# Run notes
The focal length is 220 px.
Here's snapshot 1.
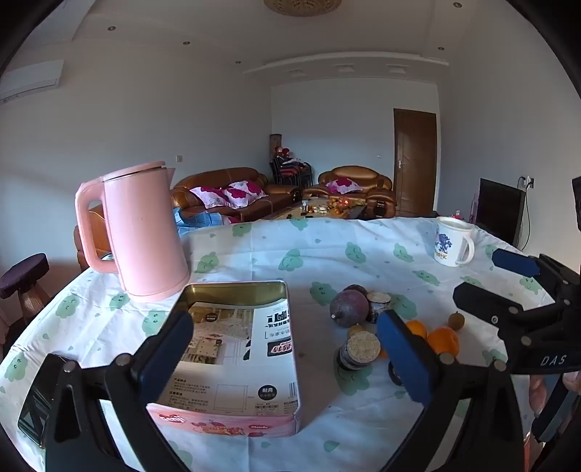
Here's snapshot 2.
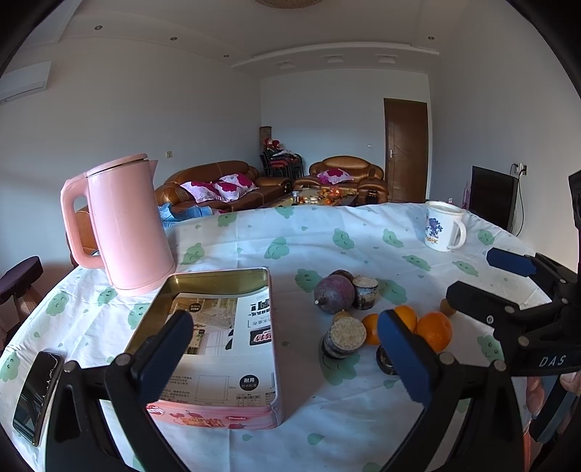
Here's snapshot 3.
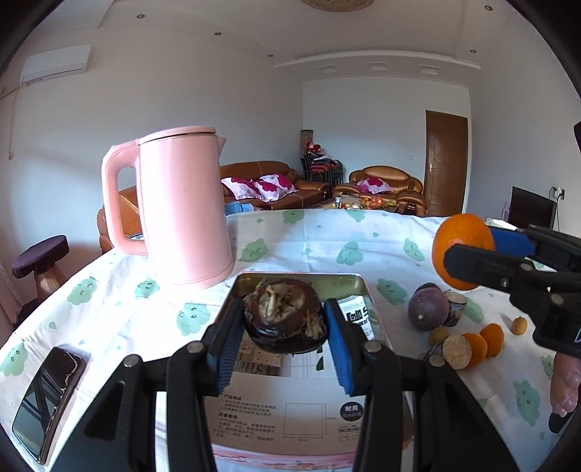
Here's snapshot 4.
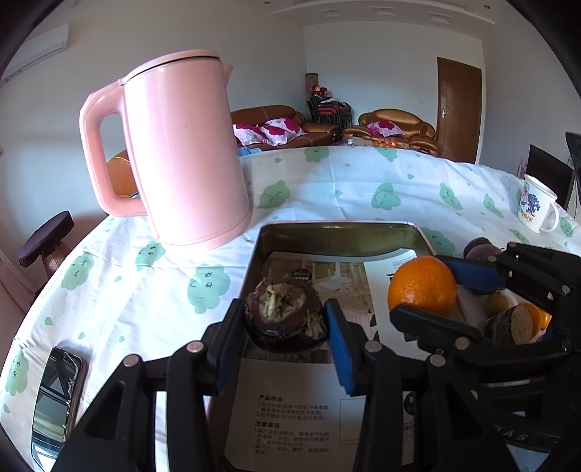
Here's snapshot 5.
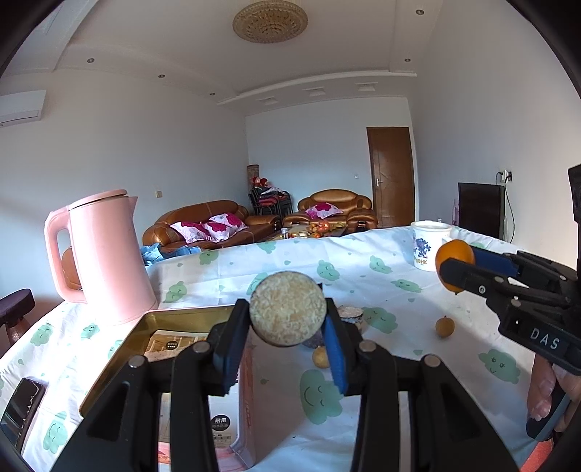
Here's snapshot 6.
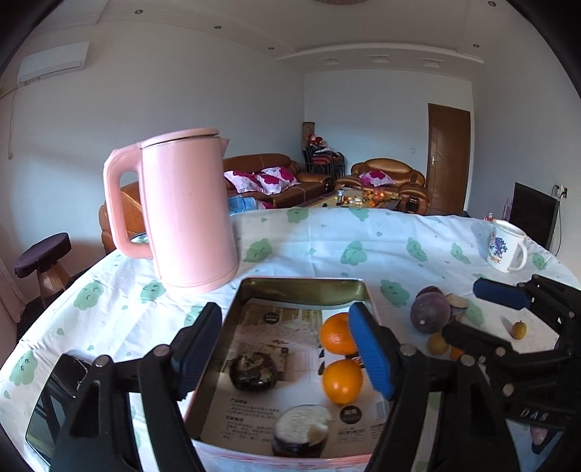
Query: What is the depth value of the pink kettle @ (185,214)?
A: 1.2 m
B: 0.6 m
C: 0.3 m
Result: C
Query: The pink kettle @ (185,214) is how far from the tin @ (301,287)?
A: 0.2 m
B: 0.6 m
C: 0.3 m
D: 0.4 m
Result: A
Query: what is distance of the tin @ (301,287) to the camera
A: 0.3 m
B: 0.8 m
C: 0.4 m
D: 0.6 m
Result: A
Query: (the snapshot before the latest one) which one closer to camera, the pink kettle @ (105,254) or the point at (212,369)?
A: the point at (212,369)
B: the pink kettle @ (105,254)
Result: A
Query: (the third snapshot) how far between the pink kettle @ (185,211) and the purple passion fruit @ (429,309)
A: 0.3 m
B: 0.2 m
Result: A
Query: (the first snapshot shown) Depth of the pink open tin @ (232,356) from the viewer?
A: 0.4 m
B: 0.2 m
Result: B
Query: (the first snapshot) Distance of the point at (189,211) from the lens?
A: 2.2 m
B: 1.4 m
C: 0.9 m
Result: A
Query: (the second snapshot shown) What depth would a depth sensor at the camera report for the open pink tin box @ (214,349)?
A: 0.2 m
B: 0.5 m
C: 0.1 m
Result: A
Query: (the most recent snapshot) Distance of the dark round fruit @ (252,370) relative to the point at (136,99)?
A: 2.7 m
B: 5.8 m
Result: A
